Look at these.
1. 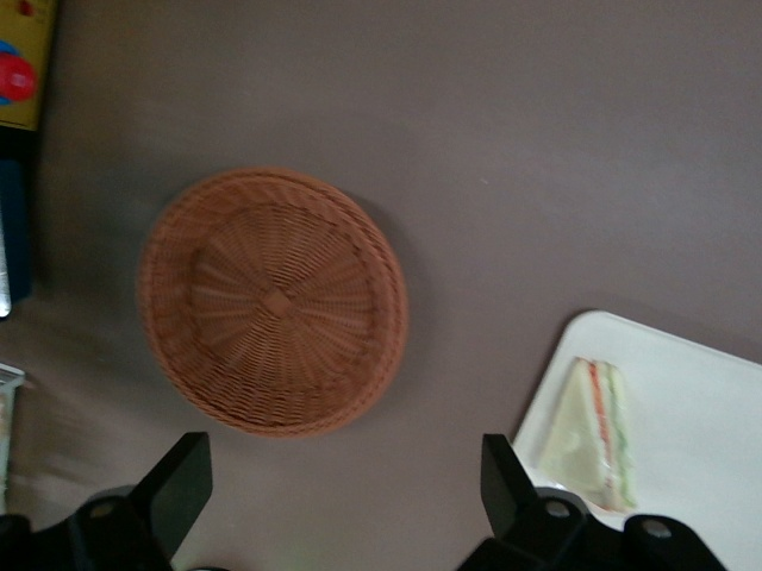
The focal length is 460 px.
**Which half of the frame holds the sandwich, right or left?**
right

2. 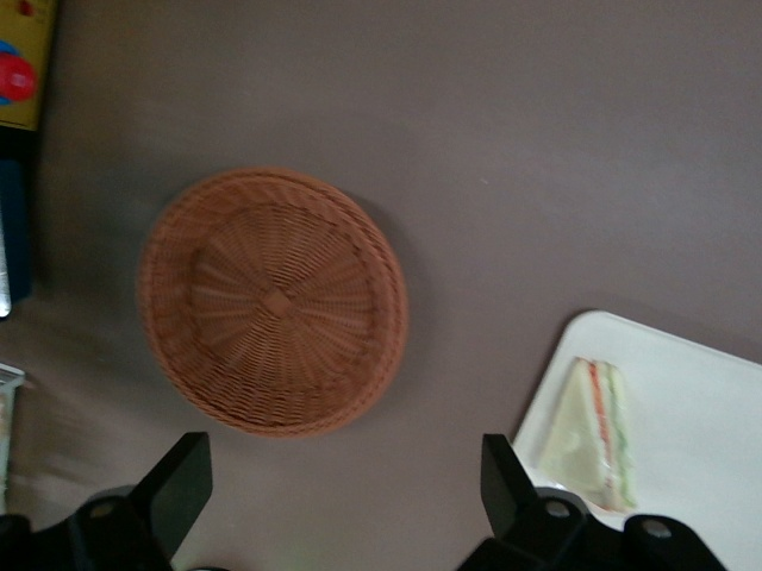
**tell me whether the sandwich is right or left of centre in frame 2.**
right

